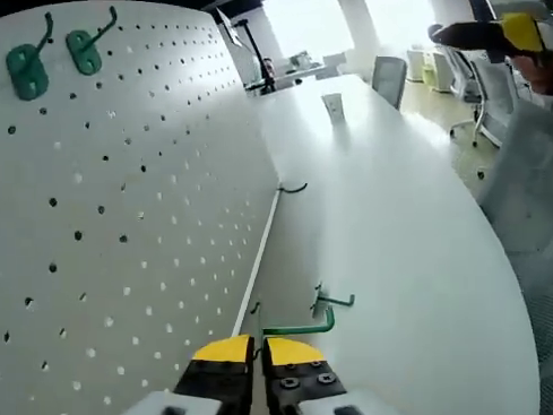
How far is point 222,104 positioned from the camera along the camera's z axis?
300 millimetres

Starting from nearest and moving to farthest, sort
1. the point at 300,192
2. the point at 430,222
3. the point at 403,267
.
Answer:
1. the point at 403,267
2. the point at 430,222
3. the point at 300,192

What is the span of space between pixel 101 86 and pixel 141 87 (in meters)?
0.045

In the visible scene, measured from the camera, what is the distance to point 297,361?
78mm

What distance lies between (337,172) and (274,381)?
445 mm

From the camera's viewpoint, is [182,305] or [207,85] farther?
[207,85]

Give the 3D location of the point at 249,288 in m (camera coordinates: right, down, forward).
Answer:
(-0.034, 0.105, 0.296)

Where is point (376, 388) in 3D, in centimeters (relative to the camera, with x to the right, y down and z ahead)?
(9.5, 15.9, 15.6)

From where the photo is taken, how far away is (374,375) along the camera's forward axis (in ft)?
0.545

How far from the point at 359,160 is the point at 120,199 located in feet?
1.507

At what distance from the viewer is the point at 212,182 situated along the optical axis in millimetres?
255

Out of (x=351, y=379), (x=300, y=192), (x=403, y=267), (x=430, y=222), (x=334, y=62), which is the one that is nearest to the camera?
(x=351, y=379)

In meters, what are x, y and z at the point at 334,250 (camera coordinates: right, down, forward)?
(0.078, 0.057, 0.313)

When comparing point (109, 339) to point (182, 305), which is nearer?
point (109, 339)

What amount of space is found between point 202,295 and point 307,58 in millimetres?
4051

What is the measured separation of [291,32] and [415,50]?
2679 mm

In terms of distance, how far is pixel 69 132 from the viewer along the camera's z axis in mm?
100

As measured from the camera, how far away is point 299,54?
3.361 metres

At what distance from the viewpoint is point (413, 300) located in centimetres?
21.4

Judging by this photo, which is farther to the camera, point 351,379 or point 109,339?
point 351,379

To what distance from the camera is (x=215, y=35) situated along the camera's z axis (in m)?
0.307

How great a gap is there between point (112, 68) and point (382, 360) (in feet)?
1.127

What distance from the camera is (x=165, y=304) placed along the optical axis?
0.162 meters
